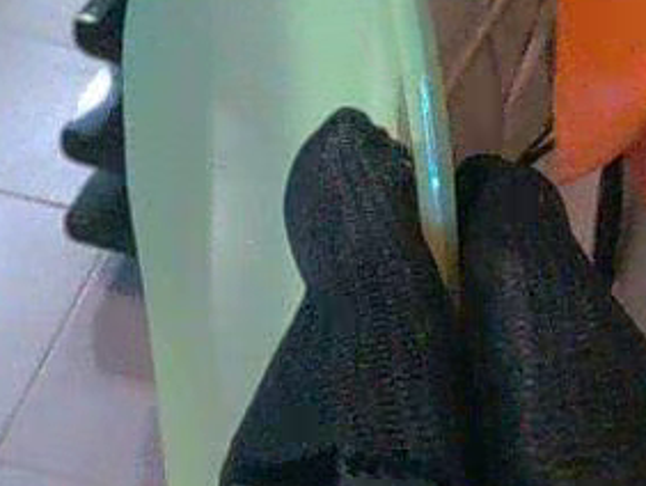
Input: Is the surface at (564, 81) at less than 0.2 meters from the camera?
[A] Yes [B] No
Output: [B] No
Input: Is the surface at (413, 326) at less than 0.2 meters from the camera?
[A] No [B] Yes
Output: [B] Yes
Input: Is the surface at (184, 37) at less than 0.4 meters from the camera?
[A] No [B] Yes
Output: [B] Yes
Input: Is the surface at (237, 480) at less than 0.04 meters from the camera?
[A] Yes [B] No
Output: [B] No
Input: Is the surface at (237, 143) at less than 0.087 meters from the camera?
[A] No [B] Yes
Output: [A] No
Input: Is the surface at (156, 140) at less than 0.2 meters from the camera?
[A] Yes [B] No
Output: [B] No
